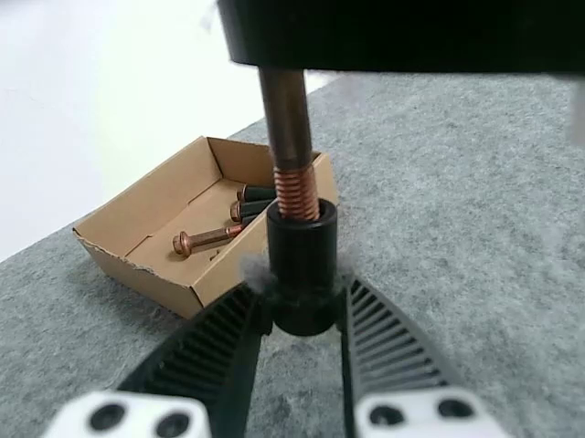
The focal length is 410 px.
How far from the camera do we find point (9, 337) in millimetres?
315

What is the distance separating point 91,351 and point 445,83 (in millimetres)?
443

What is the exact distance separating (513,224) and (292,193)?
0.758ft

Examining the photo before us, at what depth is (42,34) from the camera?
1.211 feet

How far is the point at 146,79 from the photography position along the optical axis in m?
0.438

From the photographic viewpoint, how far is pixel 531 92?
1.351ft

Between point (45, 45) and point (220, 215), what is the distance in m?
0.222

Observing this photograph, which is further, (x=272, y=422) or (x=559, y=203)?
(x=559, y=203)

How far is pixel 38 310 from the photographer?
1.090 ft

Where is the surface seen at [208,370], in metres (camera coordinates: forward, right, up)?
(0.090, -0.018, -0.033)

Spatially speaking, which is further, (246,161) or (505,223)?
(246,161)

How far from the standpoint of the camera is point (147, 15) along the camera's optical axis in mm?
417

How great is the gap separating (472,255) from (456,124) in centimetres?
18.2

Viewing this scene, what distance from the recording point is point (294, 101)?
8.7cm

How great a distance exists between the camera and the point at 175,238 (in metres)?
0.333

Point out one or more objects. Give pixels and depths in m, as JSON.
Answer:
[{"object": "black sleeve", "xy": [302, 265], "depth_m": 0.108}]

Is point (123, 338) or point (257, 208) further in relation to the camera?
point (257, 208)

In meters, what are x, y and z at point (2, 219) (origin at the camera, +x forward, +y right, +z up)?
(0.401, -0.283, 0.000)
